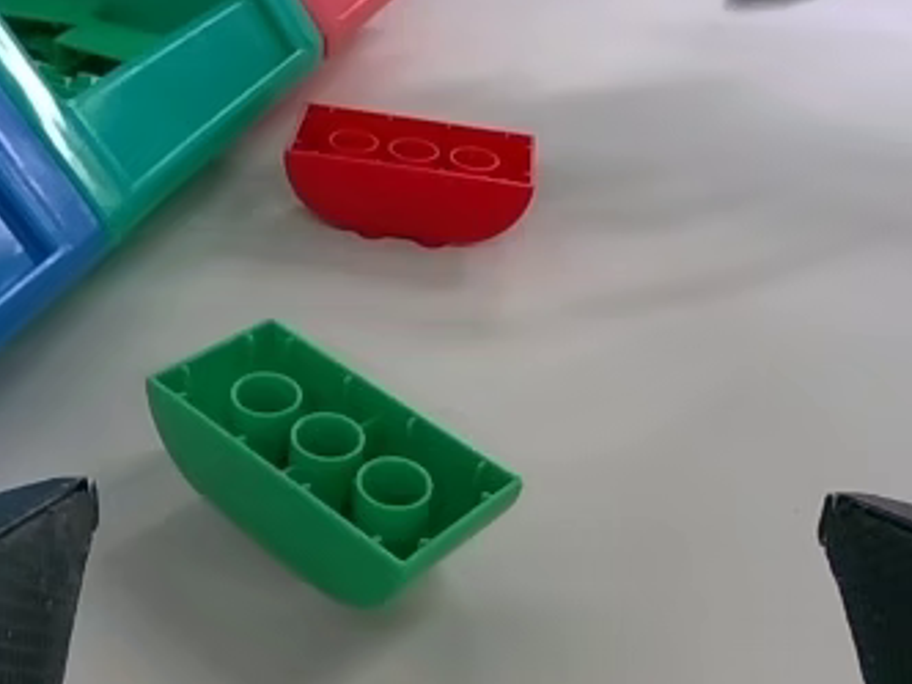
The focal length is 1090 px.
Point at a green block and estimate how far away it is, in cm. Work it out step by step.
Pixel: (358, 490)
Endpoints: (263, 546), (369, 382)
Apparent size = √((369 - 263)² + (546 - 382)²) = 195 px
Actual size ≈ 3.5 cm
Depth = focal length · actual size / apparent size = 1090 · 3.5 / 195 = 19.6 cm
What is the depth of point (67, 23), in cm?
31.1
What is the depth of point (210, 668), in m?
0.18
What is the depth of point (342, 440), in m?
0.19
